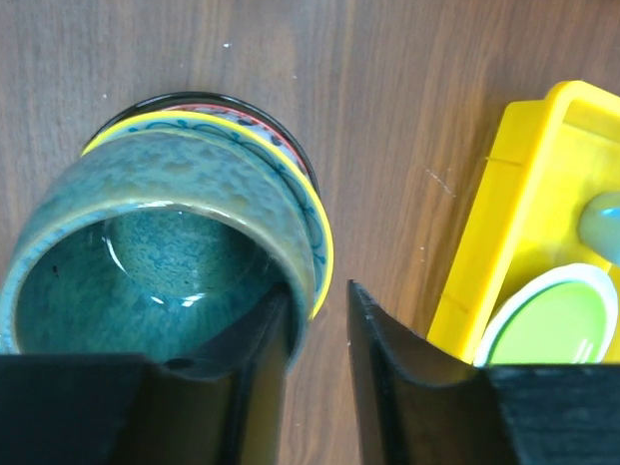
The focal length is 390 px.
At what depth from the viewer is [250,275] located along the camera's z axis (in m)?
0.195

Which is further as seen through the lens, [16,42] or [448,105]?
[448,105]

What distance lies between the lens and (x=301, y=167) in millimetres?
199

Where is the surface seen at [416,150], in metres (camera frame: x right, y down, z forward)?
(0.084, -0.065, 0.308)

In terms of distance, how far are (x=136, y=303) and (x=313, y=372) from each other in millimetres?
201

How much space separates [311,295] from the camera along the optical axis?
0.443 ft

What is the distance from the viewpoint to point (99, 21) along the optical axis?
222 mm

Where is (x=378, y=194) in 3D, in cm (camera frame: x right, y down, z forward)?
(5.4, -3.0, 31.0)

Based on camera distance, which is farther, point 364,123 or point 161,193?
point 364,123

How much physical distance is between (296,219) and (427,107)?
0.675 feet

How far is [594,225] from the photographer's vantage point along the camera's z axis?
1.205 ft

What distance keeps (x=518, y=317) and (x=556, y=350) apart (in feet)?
0.273

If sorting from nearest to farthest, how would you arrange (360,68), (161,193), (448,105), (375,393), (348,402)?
(375,393)
(161,193)
(360,68)
(448,105)
(348,402)

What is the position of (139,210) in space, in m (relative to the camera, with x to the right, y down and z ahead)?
(-0.046, -0.006, 0.107)

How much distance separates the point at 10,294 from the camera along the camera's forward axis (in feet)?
0.361

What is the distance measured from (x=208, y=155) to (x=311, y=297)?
5.9 centimetres

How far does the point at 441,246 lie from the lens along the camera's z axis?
1.134 ft

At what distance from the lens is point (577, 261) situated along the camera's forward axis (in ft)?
1.323

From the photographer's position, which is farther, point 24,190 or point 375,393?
point 24,190

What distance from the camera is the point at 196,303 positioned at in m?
0.197

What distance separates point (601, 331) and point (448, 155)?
0.260m

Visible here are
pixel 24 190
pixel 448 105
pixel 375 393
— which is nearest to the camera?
pixel 375 393

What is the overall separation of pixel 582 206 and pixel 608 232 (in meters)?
0.040
